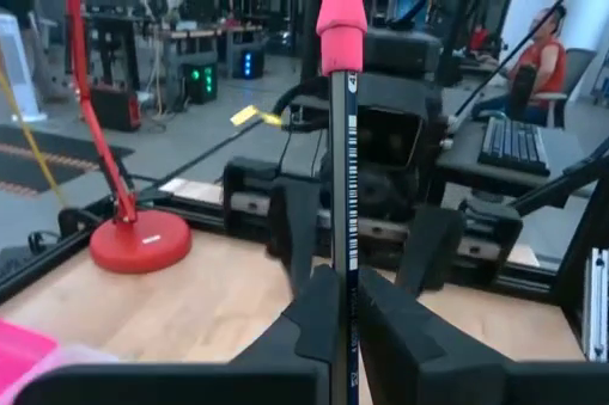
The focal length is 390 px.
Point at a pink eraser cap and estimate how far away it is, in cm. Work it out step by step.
Pixel: (342, 28)
Edges: (321, 37), (363, 37)
Apparent size = 363 - 321 = 42 px
Real size: about 1.1 cm
Depth = focal length * real size / apparent size = 390 * 1.1 / 42 = 10.2 cm
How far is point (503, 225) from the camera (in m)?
0.238
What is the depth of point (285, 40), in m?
5.859
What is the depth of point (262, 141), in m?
3.782
